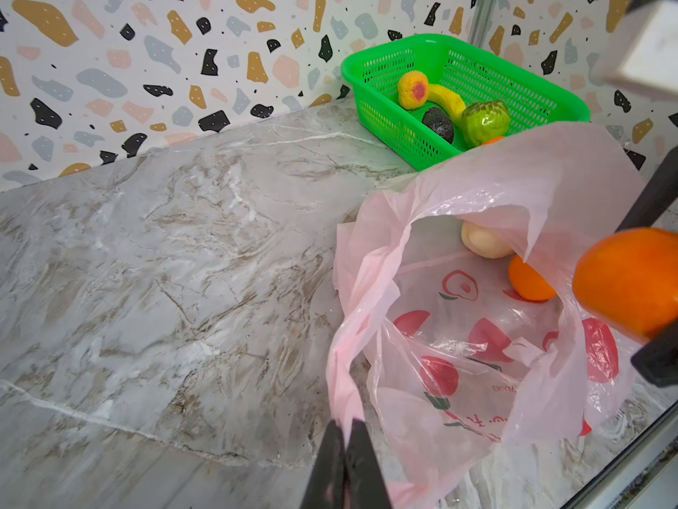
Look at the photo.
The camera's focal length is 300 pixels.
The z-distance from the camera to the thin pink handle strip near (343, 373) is 10.8 centimetres.
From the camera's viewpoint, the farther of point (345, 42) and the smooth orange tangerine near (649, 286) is point (345, 42).
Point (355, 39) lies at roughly 66.1 centimetres from the camera.
